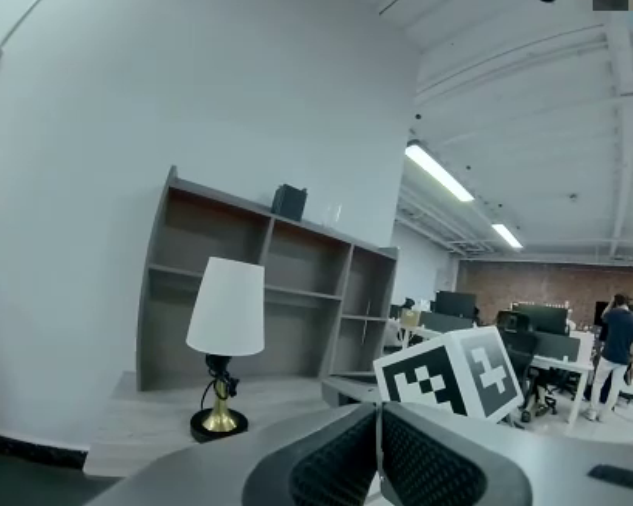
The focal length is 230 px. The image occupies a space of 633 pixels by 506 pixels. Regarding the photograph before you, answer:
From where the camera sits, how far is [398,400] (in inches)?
4.93

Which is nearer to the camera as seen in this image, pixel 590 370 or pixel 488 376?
pixel 488 376

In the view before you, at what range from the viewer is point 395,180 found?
1.19 metres

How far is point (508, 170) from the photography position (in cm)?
241.5

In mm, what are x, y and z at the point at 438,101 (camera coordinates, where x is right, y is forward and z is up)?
(1102, 1960, 1565)

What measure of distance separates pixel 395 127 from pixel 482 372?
4.578 feet

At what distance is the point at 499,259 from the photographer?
461.3 centimetres

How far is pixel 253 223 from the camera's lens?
32.24 inches

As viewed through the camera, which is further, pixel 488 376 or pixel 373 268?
pixel 373 268

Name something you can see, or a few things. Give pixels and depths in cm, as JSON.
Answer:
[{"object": "lamp", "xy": [226, 345], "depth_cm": 39.7}]

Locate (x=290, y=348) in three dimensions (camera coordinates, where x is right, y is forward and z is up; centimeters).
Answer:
(-11.2, 86.2, -36.1)

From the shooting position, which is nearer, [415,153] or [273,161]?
[273,161]

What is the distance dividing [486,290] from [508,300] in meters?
0.63

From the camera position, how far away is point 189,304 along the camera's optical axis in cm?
70.8

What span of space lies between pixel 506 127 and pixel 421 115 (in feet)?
3.01

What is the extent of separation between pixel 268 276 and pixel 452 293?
2.92 metres

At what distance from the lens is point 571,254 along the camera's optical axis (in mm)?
3426

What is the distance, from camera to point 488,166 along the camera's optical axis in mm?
2539
